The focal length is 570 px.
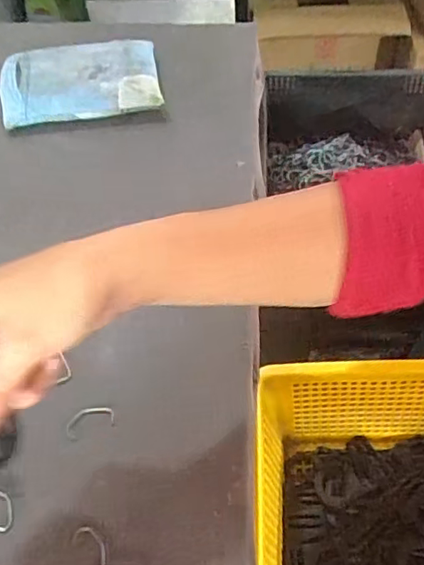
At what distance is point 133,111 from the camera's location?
2.000 feet

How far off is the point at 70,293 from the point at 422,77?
0.684m

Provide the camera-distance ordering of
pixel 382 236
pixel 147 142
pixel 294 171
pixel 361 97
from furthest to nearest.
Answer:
pixel 361 97 → pixel 294 171 → pixel 147 142 → pixel 382 236

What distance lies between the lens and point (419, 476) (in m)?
0.453

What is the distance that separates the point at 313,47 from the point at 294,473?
4.631ft

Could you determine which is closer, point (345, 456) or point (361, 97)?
point (345, 456)

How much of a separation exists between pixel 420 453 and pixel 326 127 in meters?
0.506

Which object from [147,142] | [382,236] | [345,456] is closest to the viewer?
[382,236]

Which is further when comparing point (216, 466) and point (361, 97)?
point (361, 97)

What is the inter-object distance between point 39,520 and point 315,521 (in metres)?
0.216

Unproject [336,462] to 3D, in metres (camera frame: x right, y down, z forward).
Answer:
(0.109, 0.156, 0.474)

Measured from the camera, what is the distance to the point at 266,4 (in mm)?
1787

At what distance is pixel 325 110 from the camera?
790mm

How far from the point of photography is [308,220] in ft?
1.076

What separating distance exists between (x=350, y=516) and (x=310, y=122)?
0.547 m

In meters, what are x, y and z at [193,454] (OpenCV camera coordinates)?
(-0.012, 0.118, 0.379)

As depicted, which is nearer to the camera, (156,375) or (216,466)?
(216,466)

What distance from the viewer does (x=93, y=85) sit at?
0.608 metres

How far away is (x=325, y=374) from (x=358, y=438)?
0.101 metres

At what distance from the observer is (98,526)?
13.69 inches

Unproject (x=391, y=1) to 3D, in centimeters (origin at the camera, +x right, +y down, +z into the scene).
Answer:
(53.7, -82.9, 169.5)

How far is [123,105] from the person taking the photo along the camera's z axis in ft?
1.991

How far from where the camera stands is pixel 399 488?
44.9 centimetres
